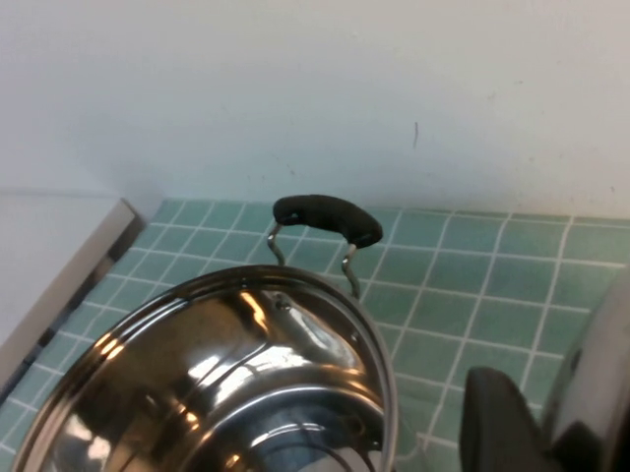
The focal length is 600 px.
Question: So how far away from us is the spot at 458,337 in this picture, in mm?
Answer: 449 millimetres

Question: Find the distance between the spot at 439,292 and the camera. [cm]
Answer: 48.4 centimetres

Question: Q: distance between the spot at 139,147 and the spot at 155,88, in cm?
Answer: 10.3 centimetres

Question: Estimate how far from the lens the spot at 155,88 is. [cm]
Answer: 53.8 centimetres

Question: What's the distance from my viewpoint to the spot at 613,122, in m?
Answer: 0.405 metres

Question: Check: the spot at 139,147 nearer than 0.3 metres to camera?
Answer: No

